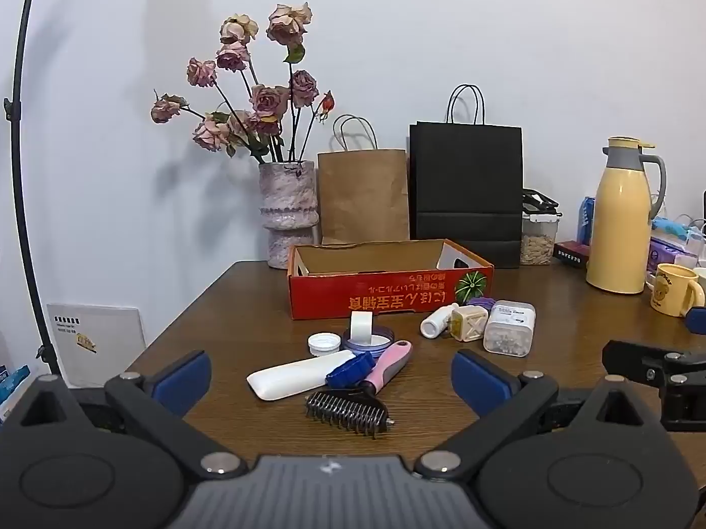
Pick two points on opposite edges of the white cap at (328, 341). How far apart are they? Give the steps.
True size ≈ 4.4 cm
Endpoints: (308, 347), (341, 339)
Apparent size = √((341 − 308)² + (347 − 339)²) = 34 px
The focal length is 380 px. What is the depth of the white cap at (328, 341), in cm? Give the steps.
Distance from the camera = focal length × true size / apparent size = 380 × 4.4 / 34 = 49.2 cm
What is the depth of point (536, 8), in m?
0.76
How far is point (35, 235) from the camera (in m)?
1.00
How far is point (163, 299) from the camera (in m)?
1.03
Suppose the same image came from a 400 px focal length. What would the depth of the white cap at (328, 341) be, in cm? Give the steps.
Distance from the camera = focal length × true size / apparent size = 400 × 4.4 / 34 = 51.8 cm
